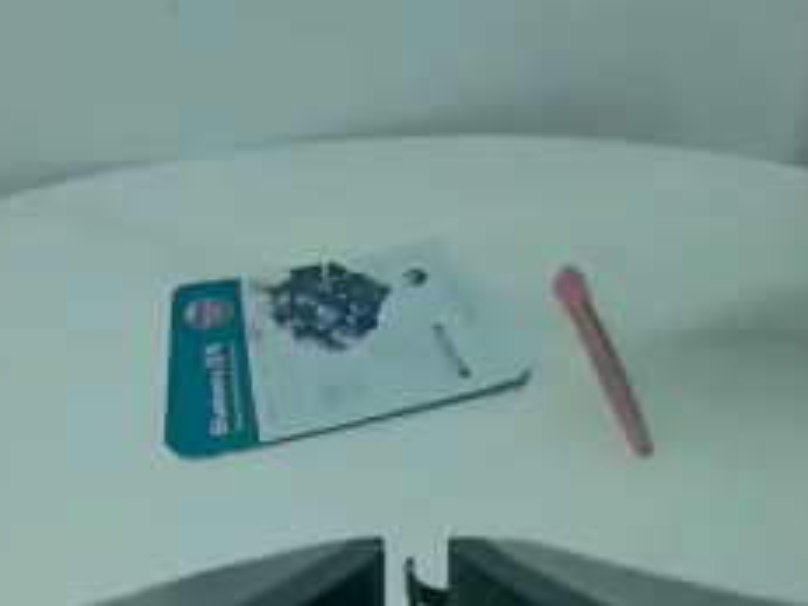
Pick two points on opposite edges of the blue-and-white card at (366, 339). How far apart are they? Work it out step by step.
True size ≈ 15.3 cm
Opposite edges: (168, 376), (495, 316)
Size in the image = √((495 - 168)² + (376 - 316)²) = 332 px
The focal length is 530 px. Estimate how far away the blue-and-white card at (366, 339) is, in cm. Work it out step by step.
Depth = focal length · true size / size in the image = 530 · 15.3 / 332 = 24.4 cm
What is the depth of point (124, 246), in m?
0.31
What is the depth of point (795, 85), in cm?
69.2
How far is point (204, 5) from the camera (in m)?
0.38
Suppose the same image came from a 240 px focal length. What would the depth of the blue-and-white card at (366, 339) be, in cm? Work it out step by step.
Depth = focal length · true size / size in the image = 240 · 15.3 / 332 = 11.1 cm
